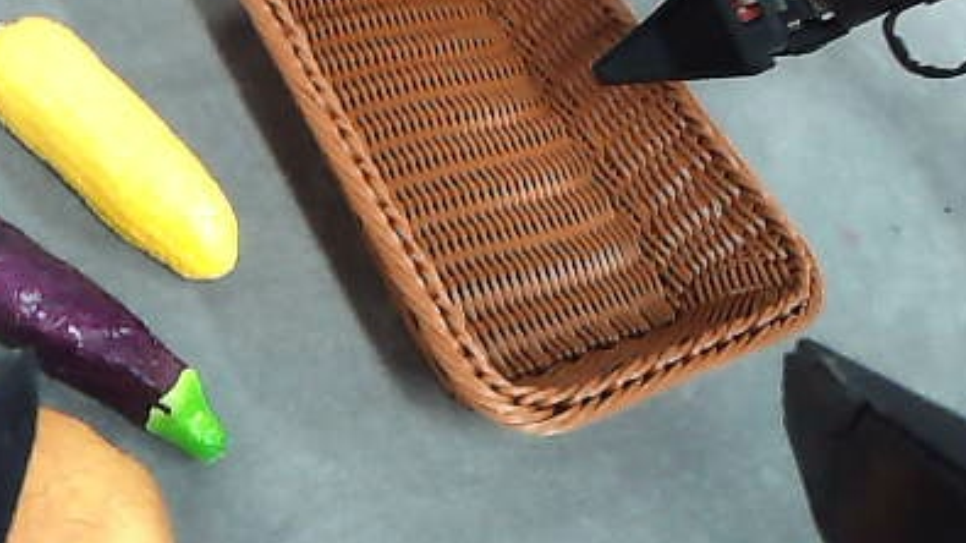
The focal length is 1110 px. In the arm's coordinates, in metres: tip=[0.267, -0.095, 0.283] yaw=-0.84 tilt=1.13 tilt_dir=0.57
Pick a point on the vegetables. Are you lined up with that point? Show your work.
Vegetables: at (133, 169)
Going straight down, the gripper lands: below the picture
Gap right in the picture ≈ -0.039 m
Gap up in the picture ≈ 0.216 m
Picture right, in the arm's axes = (cos(yaw), sin(yaw)) = (cos(-0.84), sin(-0.84)) = (0.667, -0.745)
Picture up, in the arm's axes = (-sin(yaw), cos(yaw)) = (0.745, 0.667)
Move = gap right × picture right + gap up × picture up = -0.039 × (0.667, -0.745) + 0.216 × (0.745, 0.667) = (0.135, 0.173) m
New position = tip + move = (0.267, -0.095) + (0.135, 0.173) = (0.402, 0.078) m
Distance to move = √(0.135² + 0.173²) = 0.219 m
Lined up (within 0.02 m)? 0.219 ≥ 0.02, so no
